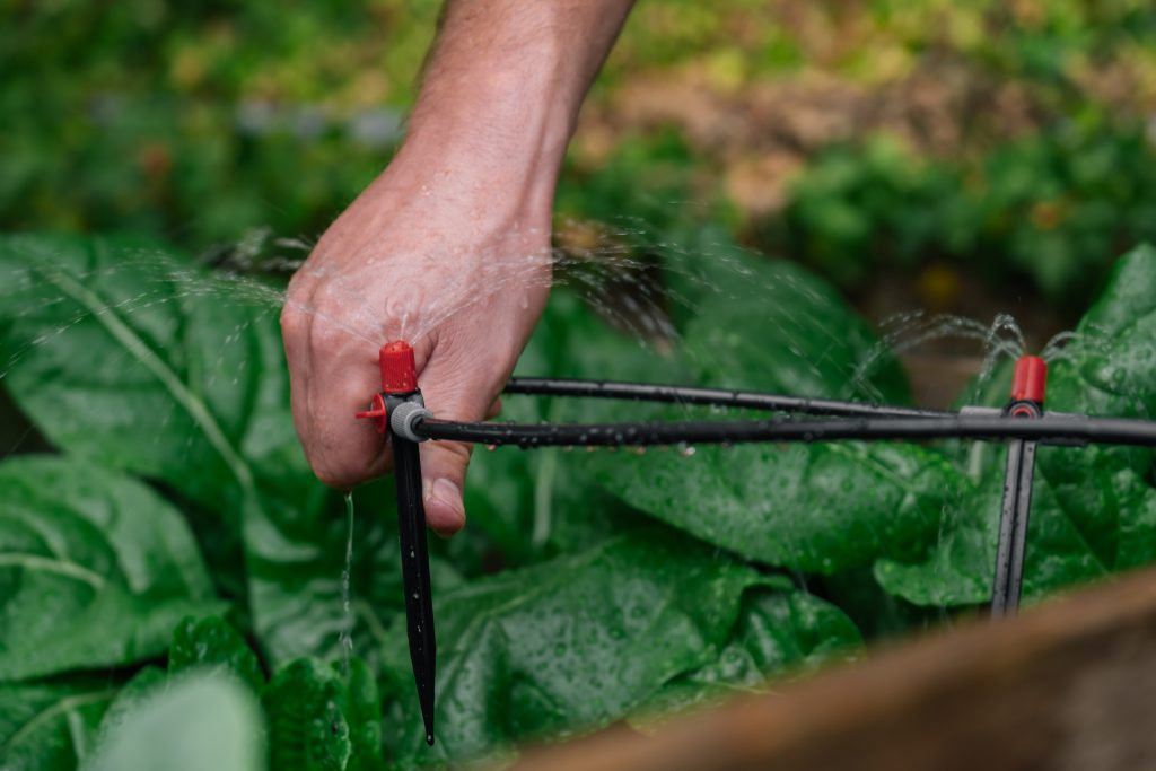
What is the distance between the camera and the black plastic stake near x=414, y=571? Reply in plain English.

0.640 m.

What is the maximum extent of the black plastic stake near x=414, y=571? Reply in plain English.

Approximately 0.125 m.

